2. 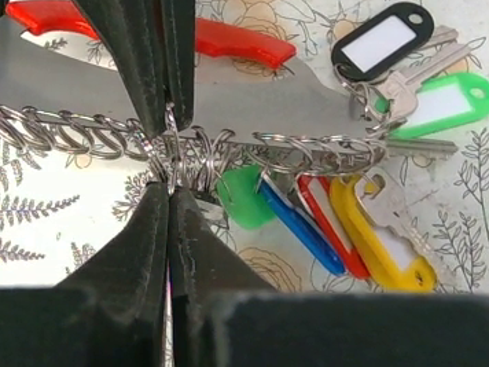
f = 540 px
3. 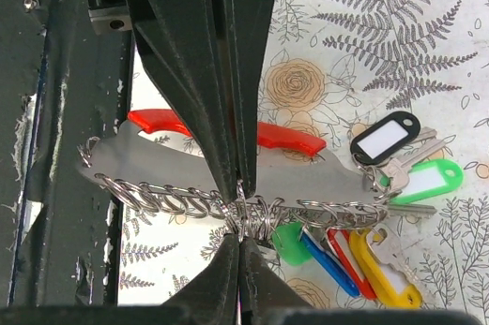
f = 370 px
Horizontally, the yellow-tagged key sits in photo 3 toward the right.
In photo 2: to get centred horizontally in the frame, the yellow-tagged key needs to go left.
